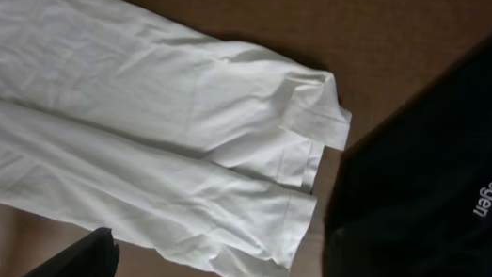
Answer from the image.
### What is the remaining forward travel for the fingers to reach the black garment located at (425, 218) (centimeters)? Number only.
15.0

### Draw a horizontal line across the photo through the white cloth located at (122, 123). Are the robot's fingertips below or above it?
below

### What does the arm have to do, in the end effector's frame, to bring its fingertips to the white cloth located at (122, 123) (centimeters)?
left 10.9 / down 5.8 / forward 23.5

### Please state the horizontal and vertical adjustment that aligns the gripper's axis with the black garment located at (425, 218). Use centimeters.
right 18.7 / down 11.5

